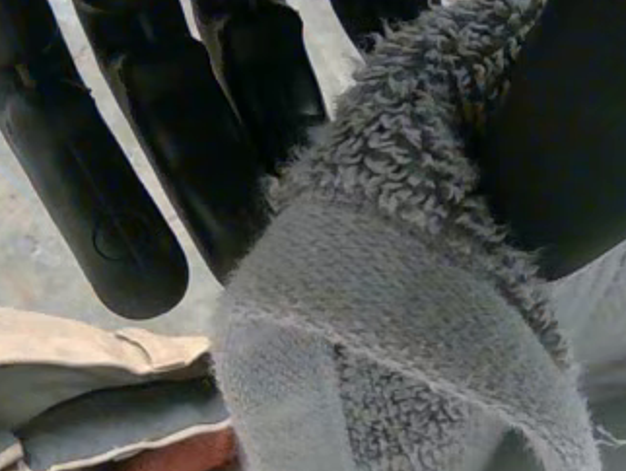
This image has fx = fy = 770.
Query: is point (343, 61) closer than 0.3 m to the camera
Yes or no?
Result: no
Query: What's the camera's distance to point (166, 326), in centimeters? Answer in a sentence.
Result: Point (166, 326) appears at a camera distance of 62.0 cm.
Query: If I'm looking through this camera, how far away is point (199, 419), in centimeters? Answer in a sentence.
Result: Point (199, 419) appears at a camera distance of 33.7 cm.
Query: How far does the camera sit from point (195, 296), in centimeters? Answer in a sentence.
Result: Point (195, 296) is at a depth of 62.4 cm.
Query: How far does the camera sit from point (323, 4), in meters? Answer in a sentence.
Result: Point (323, 4) has a depth from the camera of 0.637 m.
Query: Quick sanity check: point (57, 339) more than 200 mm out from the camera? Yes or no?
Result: yes
